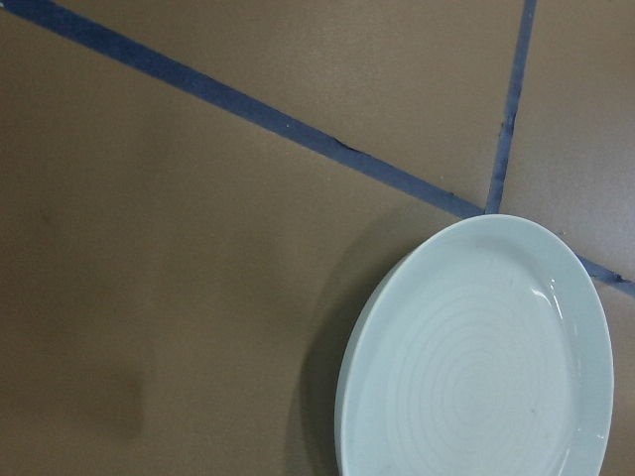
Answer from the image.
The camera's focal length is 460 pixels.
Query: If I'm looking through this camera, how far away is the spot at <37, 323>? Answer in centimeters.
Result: around 15.1 centimeters
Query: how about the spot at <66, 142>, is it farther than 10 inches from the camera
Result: no
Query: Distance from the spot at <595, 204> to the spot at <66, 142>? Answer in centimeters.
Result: around 30.4 centimeters
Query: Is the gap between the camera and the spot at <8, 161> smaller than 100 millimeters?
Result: no
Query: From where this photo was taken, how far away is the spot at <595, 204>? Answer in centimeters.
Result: around 30.1 centimeters
